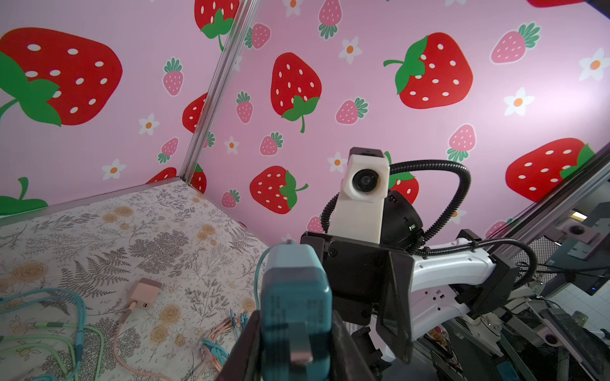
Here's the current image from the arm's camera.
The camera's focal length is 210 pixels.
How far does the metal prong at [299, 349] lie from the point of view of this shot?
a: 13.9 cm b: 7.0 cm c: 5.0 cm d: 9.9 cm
b
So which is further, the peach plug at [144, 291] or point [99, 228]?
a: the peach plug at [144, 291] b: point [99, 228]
b
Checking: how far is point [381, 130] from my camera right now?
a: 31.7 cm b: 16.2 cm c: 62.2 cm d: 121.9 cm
c
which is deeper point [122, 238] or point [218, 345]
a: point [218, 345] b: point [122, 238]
b
